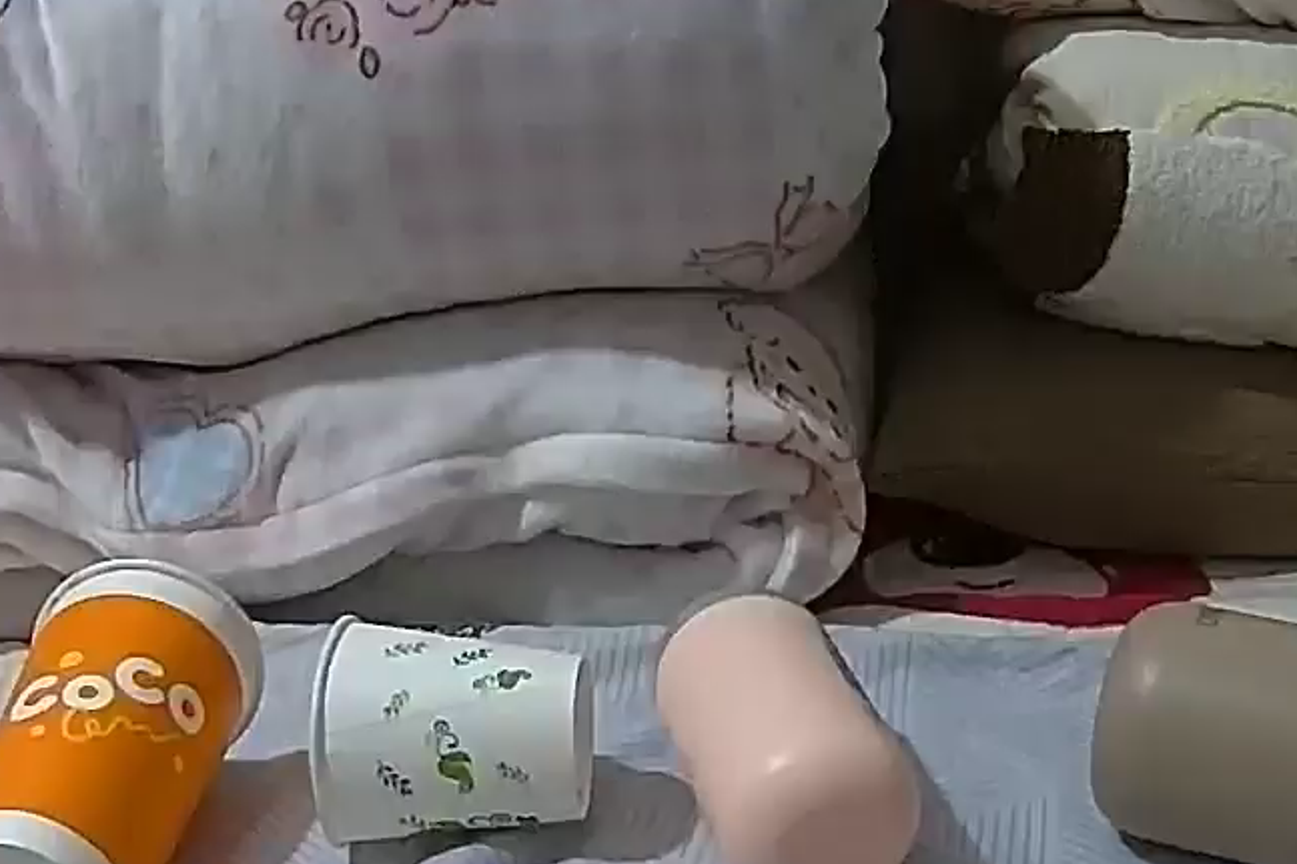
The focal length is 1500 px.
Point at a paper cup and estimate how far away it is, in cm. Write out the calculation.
Location: (429, 730)
Endpoints: (311, 731), (592, 731)
Apparent span = 592 - 311 = 281 px
Real span ≈ 8.7 cm
Distance from the camera = focal length * real span / apparent span = 1500 * 8.7 / 281 = 46.4 cm
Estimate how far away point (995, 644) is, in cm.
58.5
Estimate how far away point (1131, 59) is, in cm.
64.7
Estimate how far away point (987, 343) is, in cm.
71.1
